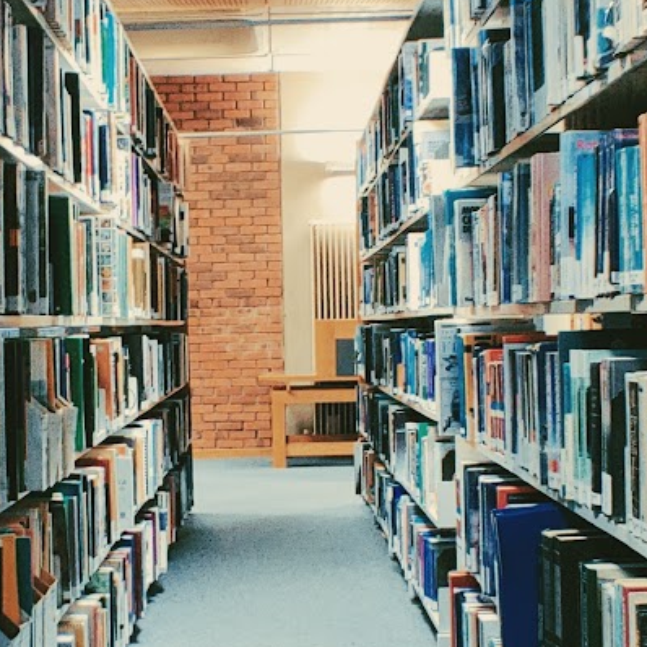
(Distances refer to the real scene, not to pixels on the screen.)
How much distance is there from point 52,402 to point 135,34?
5.87 meters

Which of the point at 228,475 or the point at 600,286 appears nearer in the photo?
the point at 600,286

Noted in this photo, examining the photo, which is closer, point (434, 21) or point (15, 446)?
point (15, 446)

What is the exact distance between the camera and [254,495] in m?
8.21

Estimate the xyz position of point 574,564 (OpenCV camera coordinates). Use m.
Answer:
(0.46, 0.44, 2.20)

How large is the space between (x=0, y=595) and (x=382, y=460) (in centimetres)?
449

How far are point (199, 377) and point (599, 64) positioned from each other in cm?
852

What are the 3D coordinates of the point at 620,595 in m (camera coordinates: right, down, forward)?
(0.48, 0.44, 1.95)

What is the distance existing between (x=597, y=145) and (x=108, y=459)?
2521 mm

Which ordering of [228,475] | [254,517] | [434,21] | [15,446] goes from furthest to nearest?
[228,475] > [254,517] > [434,21] > [15,446]

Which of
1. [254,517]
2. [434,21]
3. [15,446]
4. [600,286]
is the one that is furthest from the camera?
[254,517]

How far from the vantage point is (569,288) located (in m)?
2.27

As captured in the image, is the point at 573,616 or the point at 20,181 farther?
the point at 20,181

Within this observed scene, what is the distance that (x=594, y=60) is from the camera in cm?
206

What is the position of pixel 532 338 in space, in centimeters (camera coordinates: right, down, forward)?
(54, 4, 312)

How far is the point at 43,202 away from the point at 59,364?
48cm

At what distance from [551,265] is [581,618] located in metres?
0.71

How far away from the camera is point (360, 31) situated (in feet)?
28.1

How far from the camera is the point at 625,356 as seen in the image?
211cm

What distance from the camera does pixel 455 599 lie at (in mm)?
3647

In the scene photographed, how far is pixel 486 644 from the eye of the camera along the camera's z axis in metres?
3.16

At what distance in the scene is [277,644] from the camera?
434 cm

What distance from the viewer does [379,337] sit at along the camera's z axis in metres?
6.78
